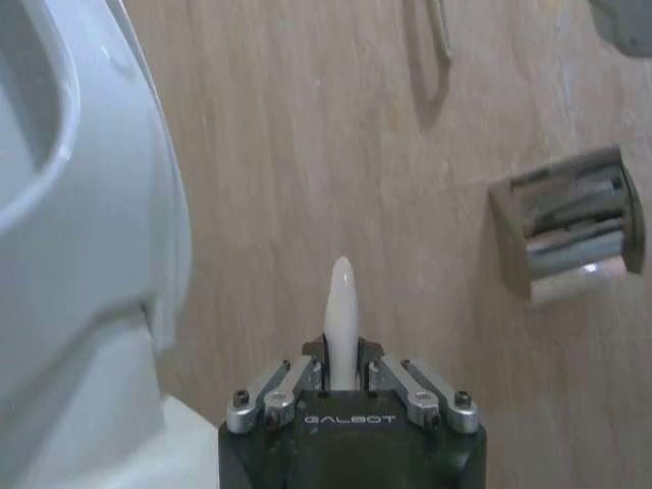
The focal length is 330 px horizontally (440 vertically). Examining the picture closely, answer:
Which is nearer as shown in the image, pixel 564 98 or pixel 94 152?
pixel 94 152

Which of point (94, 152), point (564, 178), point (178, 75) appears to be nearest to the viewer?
point (94, 152)

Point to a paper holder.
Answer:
[568,227]

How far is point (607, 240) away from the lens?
409 mm

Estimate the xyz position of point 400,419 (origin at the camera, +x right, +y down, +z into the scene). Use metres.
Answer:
(0.025, 0.046, 0.119)

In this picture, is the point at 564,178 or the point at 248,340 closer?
the point at 564,178

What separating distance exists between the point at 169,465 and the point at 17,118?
0.225m

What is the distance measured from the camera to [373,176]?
54.3 centimetres

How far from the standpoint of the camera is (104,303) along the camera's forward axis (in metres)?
0.231

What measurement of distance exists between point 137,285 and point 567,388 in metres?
0.575

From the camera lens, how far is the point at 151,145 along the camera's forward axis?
266mm

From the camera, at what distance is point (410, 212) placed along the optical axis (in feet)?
1.751

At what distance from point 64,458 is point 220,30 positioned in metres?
0.541

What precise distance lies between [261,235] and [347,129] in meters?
0.199

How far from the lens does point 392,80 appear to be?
0.537m

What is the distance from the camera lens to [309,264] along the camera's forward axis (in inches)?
22.11

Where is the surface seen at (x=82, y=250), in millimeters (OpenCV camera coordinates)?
(-159, 1, 211)

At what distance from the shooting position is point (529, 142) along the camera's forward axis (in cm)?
50.3
